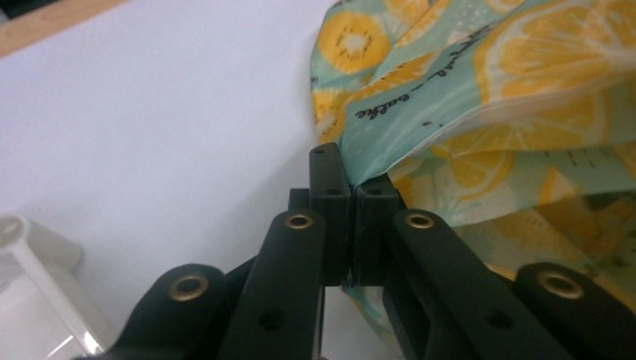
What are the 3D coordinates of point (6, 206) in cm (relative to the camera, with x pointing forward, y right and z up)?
(16.5, -15.9, -1.3)

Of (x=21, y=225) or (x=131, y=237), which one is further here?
(x=131, y=237)

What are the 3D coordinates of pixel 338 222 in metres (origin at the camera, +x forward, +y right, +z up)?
(0.087, 0.005, -0.011)

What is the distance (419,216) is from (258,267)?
41 millimetres

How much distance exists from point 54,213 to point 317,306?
17.3cm

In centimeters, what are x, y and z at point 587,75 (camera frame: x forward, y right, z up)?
(8.9, 7.4, 2.9)

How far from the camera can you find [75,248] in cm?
15.0

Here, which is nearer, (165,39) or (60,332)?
(60,332)

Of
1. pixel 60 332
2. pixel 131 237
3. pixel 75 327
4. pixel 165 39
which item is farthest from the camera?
pixel 165 39

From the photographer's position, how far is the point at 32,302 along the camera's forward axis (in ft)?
0.464

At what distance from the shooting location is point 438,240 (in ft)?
0.229

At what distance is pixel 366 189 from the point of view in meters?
0.089

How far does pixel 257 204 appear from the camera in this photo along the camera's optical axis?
173 mm

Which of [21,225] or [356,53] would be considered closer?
[21,225]

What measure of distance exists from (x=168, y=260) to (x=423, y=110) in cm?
13.3

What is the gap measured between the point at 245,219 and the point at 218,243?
0.018 metres

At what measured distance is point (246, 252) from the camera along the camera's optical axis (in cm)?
16.0

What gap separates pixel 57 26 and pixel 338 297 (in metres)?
0.275

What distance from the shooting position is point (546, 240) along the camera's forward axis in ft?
0.427

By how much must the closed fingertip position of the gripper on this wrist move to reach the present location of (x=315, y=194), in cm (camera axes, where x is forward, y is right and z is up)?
(-2.1, -0.5, -0.8)

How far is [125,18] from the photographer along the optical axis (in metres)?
0.238

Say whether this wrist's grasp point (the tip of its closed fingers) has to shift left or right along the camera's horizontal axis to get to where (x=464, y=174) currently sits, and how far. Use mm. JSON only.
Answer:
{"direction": "right", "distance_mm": 46}

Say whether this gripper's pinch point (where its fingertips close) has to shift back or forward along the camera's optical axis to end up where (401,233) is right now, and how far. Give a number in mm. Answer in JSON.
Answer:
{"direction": "back", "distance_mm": 34}

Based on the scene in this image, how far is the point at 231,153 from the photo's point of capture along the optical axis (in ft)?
0.614

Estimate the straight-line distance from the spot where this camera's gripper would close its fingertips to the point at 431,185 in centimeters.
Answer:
3.7

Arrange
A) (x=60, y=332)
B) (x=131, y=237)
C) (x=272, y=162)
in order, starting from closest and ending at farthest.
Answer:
(x=60, y=332) < (x=131, y=237) < (x=272, y=162)

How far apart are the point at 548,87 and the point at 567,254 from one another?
76mm
